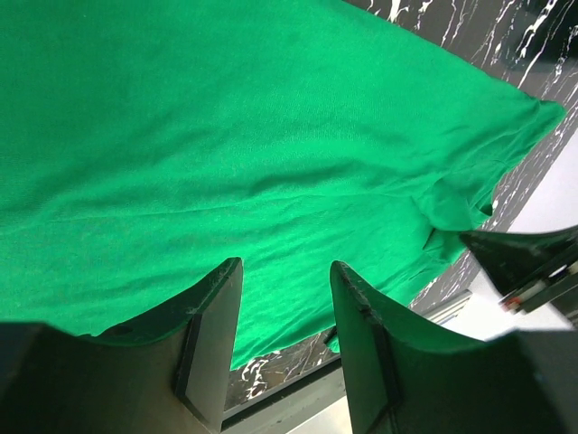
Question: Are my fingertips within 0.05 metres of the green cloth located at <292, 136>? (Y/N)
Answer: N

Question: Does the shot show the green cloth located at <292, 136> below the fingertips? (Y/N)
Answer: N

